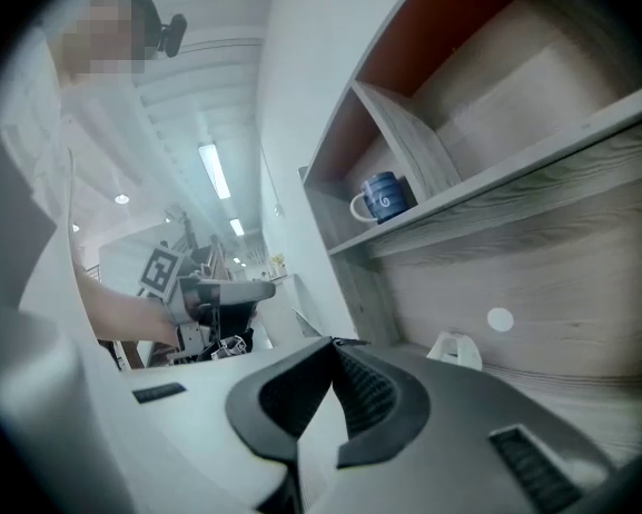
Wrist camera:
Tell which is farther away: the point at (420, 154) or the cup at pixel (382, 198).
The cup at pixel (382, 198) is further.
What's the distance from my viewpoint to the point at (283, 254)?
Its depth is about 224.7 centimeters.
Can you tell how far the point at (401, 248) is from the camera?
Somewhere near 36.6 centimeters.
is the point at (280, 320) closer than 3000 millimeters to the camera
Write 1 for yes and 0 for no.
1
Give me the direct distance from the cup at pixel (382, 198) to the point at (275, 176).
I'd say 140.5 centimeters.
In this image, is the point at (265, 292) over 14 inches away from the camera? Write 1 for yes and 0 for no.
0
